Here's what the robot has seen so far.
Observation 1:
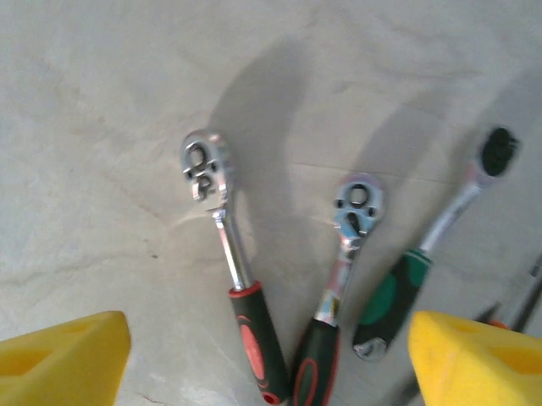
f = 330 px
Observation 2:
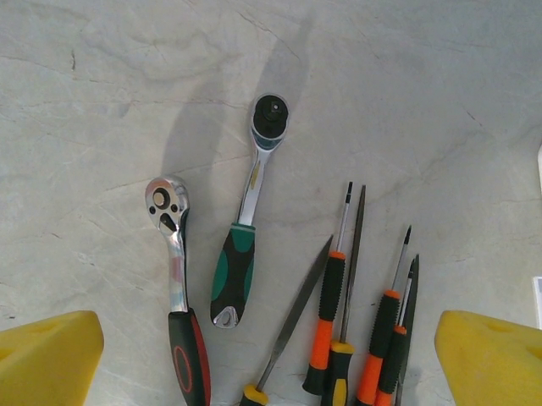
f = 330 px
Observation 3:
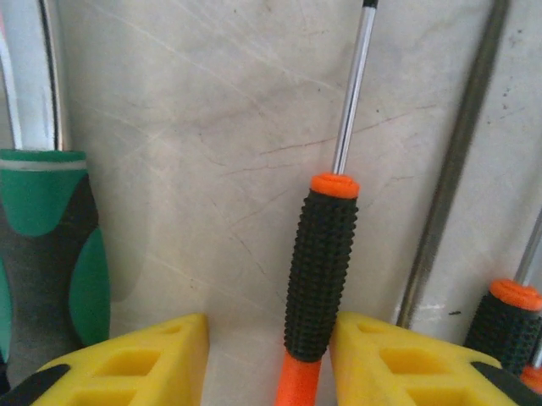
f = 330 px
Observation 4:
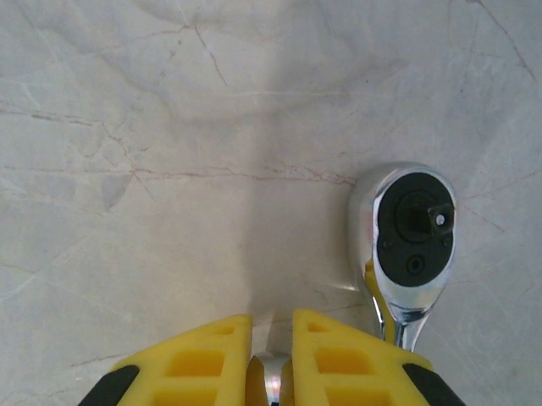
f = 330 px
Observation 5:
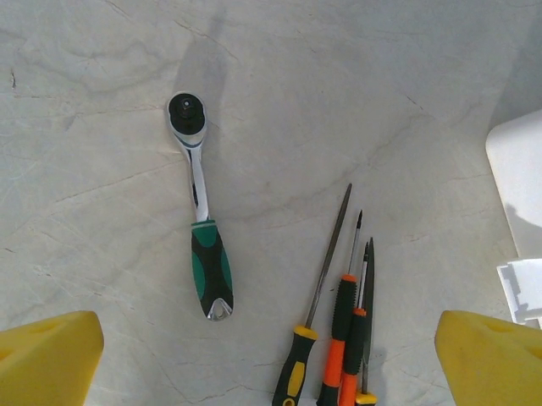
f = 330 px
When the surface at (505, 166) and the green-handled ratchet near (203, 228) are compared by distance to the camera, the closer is the green-handled ratchet near (203, 228).
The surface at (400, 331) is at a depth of 260 mm.
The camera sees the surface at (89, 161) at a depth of 219 mm.
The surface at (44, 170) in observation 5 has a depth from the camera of 213 mm.
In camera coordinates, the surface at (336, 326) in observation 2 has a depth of 236 mm.
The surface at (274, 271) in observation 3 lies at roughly 88 mm from the camera.
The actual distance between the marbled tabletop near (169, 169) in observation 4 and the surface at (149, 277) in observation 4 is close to 31 mm.
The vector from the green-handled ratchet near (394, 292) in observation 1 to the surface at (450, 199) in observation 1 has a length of 68 mm.
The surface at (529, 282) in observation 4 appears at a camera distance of 106 mm.
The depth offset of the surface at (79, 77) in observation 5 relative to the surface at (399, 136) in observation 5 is -49 mm.
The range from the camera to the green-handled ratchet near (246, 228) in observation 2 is 213 mm.
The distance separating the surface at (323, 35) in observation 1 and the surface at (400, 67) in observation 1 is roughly 50 mm.
